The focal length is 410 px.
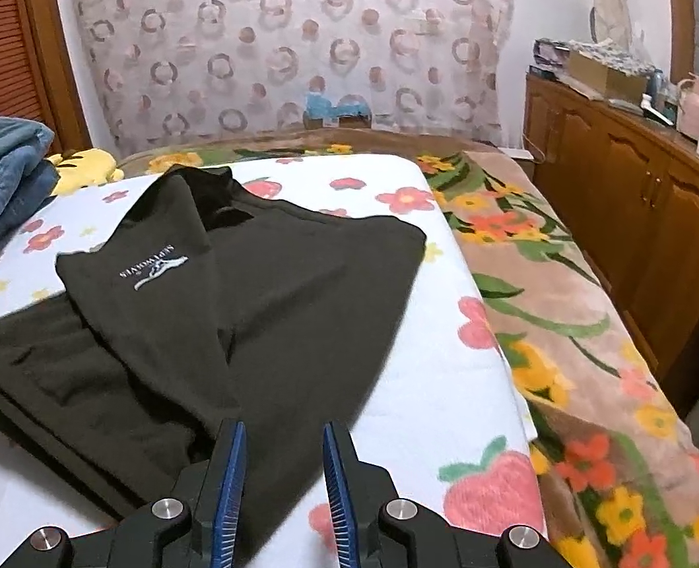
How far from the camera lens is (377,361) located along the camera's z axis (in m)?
0.22

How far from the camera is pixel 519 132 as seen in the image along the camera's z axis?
2004mm

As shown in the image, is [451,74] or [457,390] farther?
[451,74]

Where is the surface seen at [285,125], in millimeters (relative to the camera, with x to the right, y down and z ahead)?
(-303, -826, 2048)

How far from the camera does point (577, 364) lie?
48.7 cm

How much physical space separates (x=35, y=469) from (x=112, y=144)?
7.862 feet

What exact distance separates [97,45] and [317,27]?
1.16m

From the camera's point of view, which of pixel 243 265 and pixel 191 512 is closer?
pixel 191 512

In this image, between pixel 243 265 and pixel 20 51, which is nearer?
pixel 243 265

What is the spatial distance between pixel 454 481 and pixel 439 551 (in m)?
0.10

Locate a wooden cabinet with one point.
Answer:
(682,220)

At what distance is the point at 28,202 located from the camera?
0.41m

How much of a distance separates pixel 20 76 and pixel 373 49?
1.53 metres

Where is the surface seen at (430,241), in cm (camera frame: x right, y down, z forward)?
(6.3, -3.4, 32.2)

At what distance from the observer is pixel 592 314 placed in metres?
0.57

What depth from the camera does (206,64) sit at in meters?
1.83

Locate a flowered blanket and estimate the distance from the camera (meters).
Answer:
(583, 342), 0.520 meters

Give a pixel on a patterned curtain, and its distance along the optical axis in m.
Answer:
[286, 22], 1.746 m

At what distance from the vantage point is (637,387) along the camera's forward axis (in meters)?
0.45

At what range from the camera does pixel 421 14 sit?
5.597 ft
